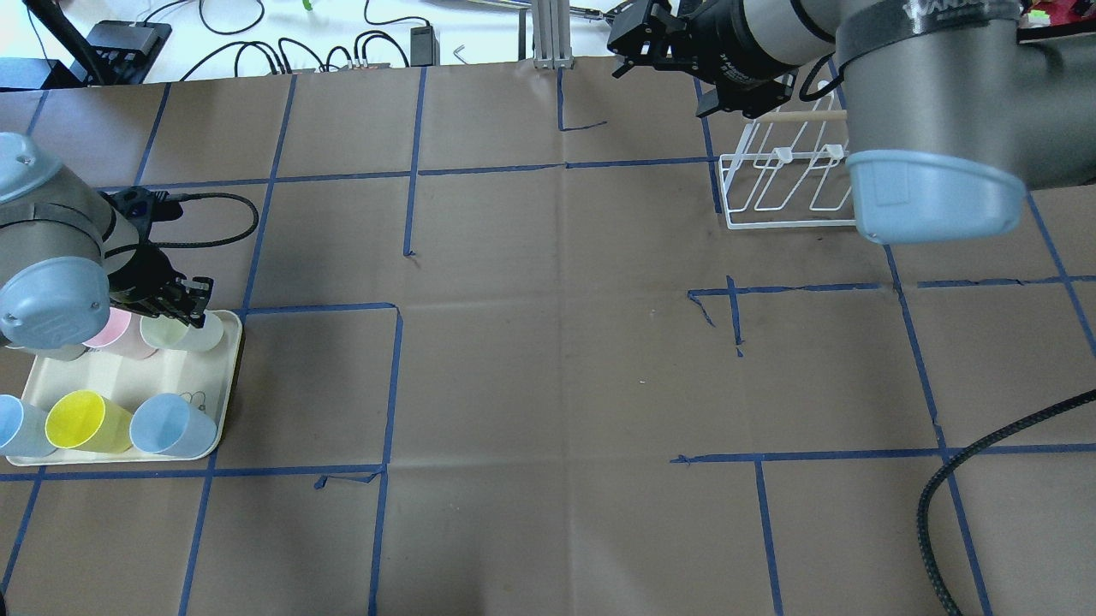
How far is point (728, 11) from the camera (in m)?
0.392
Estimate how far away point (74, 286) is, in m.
0.496
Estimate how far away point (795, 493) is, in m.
0.753
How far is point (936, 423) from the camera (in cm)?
78.2
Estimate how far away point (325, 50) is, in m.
1.218
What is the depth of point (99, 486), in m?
0.808
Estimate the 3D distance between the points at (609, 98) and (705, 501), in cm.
67.8
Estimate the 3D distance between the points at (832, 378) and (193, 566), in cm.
86.7
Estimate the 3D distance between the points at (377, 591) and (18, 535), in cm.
49.3
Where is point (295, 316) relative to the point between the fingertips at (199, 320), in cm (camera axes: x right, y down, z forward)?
9.6, -0.3, 8.4
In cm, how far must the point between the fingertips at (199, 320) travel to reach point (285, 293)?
12.8
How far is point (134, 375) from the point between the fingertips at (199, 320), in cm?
15.7
